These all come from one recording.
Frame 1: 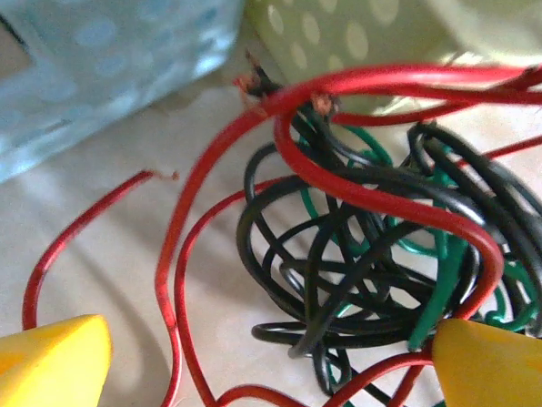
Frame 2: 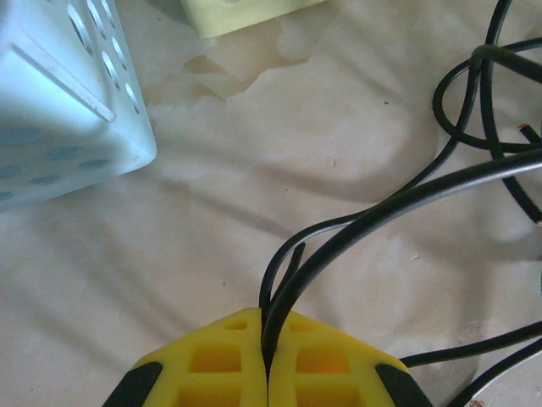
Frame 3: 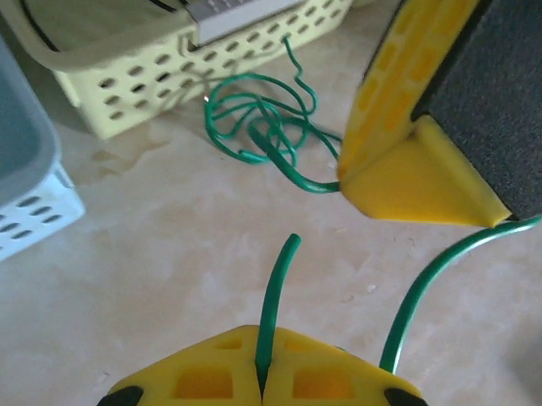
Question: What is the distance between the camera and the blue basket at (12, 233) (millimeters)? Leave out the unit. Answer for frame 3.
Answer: 171

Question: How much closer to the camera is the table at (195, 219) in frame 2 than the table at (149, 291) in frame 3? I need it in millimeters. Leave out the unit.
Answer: 86

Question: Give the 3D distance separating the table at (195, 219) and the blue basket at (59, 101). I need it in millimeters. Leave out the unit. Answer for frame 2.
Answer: 63

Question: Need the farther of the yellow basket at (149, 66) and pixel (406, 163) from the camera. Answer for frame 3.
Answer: yellow basket at (149, 66)

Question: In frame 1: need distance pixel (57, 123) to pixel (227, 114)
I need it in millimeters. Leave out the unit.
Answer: 59

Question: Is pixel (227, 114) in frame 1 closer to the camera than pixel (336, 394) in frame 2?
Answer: no

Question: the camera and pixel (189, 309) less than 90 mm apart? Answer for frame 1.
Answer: no

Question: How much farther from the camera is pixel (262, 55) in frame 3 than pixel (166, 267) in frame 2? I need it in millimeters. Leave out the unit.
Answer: 135

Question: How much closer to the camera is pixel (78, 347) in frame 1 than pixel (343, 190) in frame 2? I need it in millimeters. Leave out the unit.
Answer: 39

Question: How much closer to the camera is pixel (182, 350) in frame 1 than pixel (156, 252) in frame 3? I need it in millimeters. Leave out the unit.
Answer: 90

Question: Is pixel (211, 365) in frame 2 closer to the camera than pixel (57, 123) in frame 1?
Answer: yes

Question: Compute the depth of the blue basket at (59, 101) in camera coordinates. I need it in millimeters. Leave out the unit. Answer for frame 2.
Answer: 61

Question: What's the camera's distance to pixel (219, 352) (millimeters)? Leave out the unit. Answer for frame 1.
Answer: 124

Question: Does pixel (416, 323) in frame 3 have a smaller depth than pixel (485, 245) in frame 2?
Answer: no

